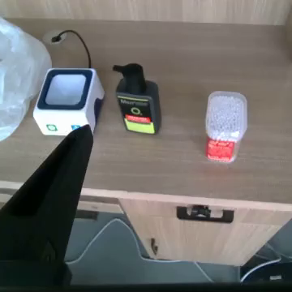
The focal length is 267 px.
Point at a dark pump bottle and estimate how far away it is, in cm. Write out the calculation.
Location: (134, 105)
Opposite edges: (118, 102), (158, 96)
Apparent size = √((158 − 118)² + (102 − 96)²) = 40 px
Physical size ≈ 6.4 cm
Distance from the camera = focal length × physical size / apparent size = 267 × 6.4 / 40 = 42.7 cm
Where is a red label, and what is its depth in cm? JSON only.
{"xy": [220, 150], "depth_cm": 41.4}
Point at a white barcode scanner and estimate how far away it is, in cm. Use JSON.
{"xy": [66, 102], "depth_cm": 45.3}
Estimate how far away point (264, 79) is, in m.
0.575
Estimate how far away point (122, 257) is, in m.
1.078
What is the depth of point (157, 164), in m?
0.460
